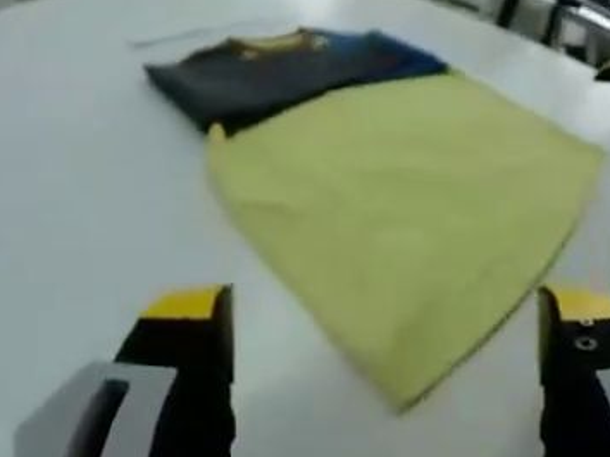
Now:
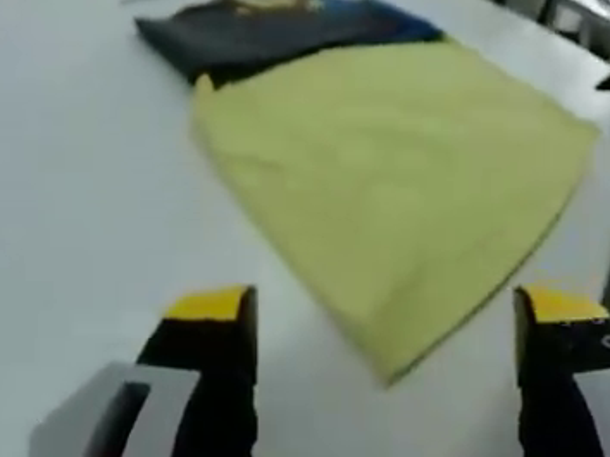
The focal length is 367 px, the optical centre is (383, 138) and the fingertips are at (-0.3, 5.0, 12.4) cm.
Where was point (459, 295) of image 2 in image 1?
[465, 329]
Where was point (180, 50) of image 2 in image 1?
[190, 98]
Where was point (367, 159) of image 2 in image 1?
[374, 199]
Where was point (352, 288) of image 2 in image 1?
[361, 326]
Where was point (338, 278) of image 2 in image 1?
[347, 317]
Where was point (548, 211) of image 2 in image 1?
[554, 239]
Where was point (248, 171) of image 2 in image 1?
[261, 217]
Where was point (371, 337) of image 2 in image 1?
[382, 371]
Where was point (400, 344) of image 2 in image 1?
[410, 376]
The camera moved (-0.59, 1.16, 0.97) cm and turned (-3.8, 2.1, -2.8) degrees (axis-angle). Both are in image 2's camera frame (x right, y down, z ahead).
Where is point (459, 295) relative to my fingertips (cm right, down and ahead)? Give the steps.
In image 1: (465, 329)
Lens distortion: too large to triangulate
Estimated depth ≈ 17.7 cm
Right of the camera ≈ 4.0 cm
Down from the camera ≈ 8.3 cm
Offset = (right, down, depth) - fingertips = (4.0, 8.3, 17.7) - (-0.3, 5.0, 12.4) = (4.3, 3.3, 5.3) cm
Between the fingers? no
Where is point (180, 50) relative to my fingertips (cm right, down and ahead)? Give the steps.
In image 1: (190, 98)
Lens distortion: too large to triangulate
Estimated depth ≈ 27.7 cm
Right of the camera ≈ -17.6 cm
Down from the camera ≈ -7.6 cm
Offset = (right, down, depth) - fingertips = (-17.6, -7.6, 27.7) - (-0.3, 5.0, 12.4) = (-17.3, -12.6, 15.3) cm
Between the fingers? no
